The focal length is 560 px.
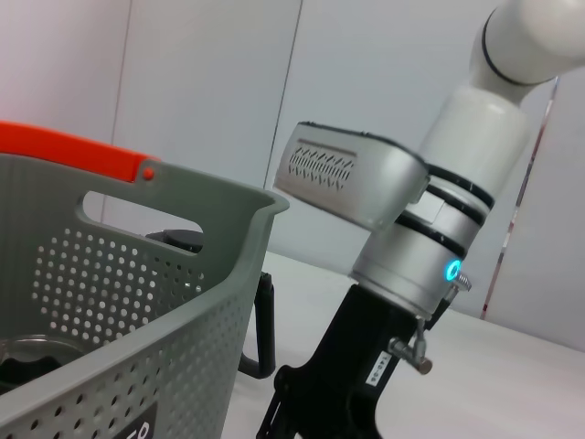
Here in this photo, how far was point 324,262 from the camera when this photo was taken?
0.905 meters

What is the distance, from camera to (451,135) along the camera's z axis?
0.340 metres

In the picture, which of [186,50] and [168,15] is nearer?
[168,15]

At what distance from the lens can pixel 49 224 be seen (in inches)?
17.34

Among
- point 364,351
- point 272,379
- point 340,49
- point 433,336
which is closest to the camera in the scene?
point 364,351

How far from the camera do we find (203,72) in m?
0.892

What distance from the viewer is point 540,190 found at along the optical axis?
774 mm

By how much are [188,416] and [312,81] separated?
0.663 m

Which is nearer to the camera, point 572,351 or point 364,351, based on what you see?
point 364,351

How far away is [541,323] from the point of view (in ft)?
2.616

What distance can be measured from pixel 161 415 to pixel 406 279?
0.499 feet

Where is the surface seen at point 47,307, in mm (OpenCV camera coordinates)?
(-192, 68, 449)

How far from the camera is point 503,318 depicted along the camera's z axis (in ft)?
2.678

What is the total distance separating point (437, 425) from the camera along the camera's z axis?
0.503 m

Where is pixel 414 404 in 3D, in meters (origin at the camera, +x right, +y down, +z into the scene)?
(0.120, 0.172, 0.530)

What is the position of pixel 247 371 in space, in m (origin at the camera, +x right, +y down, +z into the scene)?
(-0.034, 0.128, 0.481)

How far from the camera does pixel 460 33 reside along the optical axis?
784mm

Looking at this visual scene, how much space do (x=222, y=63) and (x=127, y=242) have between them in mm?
523

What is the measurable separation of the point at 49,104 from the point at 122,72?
0.131 m

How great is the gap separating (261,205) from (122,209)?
29.0cm

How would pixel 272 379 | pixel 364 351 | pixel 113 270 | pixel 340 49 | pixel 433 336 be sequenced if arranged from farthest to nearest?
pixel 340 49 > pixel 433 336 > pixel 272 379 > pixel 113 270 > pixel 364 351

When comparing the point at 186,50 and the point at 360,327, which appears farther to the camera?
the point at 186,50

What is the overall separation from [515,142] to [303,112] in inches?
22.42
